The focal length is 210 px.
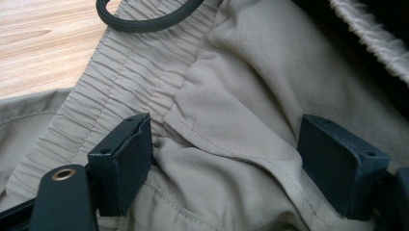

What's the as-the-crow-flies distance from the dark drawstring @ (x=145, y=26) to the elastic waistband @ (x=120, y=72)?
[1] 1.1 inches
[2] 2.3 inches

[1]

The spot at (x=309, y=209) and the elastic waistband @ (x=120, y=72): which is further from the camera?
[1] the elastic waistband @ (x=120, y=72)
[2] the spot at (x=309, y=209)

[1]

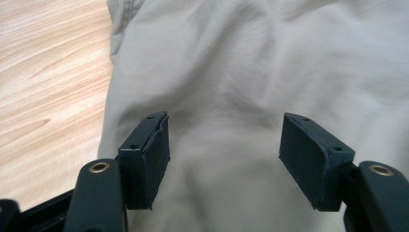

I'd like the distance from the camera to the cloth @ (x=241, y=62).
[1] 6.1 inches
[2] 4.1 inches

[1]

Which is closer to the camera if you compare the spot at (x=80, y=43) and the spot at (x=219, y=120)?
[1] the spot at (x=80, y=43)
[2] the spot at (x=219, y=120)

[2]

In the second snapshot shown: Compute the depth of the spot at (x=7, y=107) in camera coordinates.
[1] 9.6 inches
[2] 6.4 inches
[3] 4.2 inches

[2]

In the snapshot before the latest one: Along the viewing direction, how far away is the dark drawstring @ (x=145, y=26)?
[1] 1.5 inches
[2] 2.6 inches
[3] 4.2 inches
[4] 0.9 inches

[3]

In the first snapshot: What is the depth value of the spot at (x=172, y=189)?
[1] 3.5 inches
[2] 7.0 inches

[1]

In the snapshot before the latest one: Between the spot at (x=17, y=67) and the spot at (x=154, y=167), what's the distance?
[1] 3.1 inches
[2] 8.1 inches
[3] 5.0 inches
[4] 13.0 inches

[3]

